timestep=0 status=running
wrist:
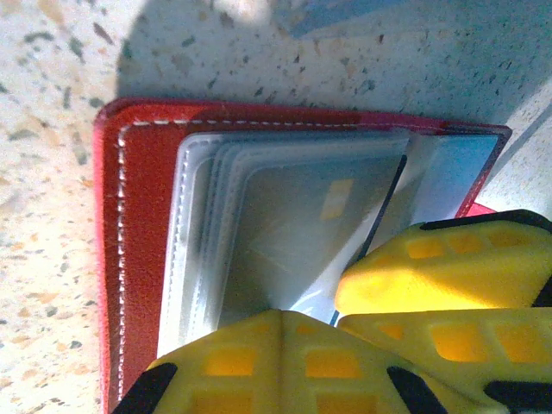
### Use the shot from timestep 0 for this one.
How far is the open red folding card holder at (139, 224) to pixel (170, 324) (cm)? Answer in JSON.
{"result_cm": 2.8}

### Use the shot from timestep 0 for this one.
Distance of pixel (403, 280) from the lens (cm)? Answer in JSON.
{"result_cm": 10.2}

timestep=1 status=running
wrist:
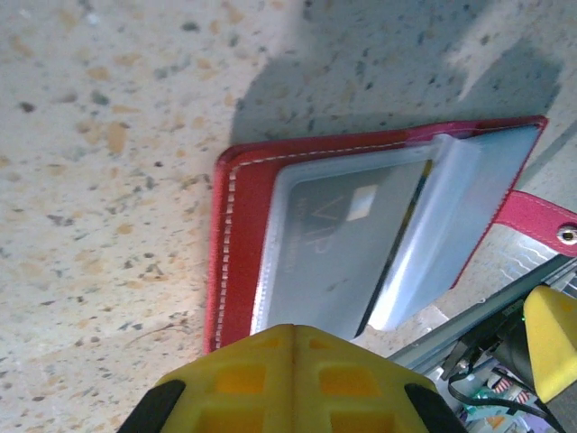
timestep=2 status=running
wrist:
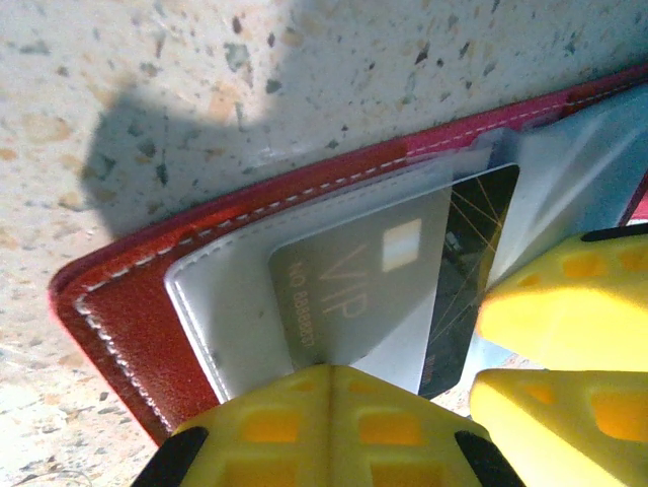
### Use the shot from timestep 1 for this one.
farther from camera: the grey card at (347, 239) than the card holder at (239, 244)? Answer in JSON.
{"result": true}

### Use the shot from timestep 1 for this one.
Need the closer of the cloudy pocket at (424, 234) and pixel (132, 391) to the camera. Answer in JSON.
{"result": "pixel (132, 391)"}

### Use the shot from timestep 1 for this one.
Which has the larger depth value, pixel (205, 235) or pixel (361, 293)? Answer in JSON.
{"result": "pixel (361, 293)"}

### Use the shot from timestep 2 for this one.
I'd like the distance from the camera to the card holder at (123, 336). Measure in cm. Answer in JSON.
{"result_cm": 6.3}

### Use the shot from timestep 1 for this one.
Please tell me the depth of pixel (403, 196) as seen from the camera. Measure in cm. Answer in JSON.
{"result_cm": 11.1}

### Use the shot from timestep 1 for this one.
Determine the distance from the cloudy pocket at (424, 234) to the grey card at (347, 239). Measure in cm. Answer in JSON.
{"result_cm": 4.5}

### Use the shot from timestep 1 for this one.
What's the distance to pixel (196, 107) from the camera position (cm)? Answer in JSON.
{"result_cm": 6.7}

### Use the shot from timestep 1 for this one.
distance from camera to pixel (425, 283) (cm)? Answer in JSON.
{"result_cm": 16.2}

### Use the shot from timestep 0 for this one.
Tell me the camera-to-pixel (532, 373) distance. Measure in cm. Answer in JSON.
{"result_cm": 6.3}

